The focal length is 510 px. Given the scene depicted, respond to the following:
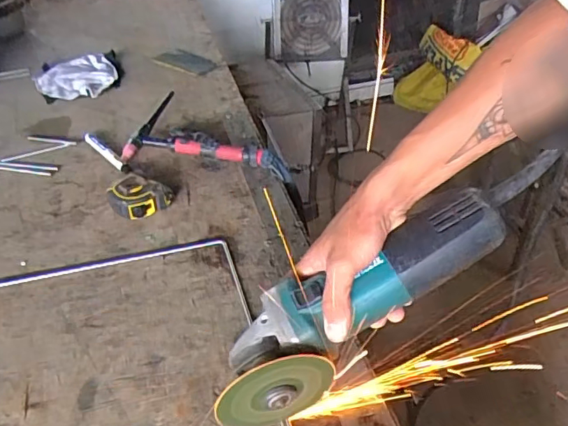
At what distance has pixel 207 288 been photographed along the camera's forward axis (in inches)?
23.79

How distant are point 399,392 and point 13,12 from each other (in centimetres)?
109.4

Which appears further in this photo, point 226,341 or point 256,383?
point 226,341

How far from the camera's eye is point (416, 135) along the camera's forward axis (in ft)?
1.403

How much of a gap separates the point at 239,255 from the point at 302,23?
1.580 m

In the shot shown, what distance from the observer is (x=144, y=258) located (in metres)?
0.643

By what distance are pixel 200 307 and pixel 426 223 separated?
0.275 meters

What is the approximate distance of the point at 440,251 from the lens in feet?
1.412

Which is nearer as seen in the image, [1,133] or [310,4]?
[1,133]

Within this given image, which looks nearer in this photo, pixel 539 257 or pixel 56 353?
pixel 56 353

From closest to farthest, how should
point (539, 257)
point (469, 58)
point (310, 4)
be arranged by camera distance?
point (539, 257) → point (310, 4) → point (469, 58)

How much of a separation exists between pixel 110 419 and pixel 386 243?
30.3 centimetres

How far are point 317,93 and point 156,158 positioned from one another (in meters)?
1.740

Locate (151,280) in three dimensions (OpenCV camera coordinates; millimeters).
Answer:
(-158, 81, 617)

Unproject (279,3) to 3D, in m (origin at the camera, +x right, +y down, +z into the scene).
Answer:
(-0.016, -0.803, 1.954)

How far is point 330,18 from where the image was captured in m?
2.037

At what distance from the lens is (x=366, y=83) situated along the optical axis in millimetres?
2550

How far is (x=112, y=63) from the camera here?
3.328ft

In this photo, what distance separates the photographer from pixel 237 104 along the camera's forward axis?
37.12 inches

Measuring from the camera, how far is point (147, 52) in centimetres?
110.0

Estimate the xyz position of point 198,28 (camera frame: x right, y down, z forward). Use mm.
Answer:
(-204, -439, 1216)

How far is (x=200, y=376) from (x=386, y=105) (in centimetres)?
216.6

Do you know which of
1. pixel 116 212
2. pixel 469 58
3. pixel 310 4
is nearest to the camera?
pixel 116 212
